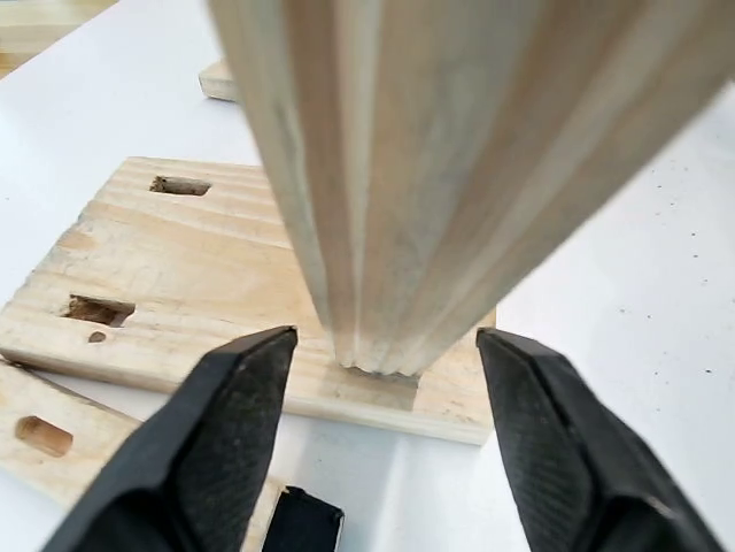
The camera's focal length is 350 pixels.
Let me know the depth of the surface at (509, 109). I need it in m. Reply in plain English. The camera sees the surface at (509, 109) at a depth of 0.037 m.
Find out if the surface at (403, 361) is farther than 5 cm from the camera Yes
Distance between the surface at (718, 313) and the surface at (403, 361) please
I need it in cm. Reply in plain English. The distance separating the surface at (718, 313) and the surface at (403, 361) is roughly 18.4 cm.
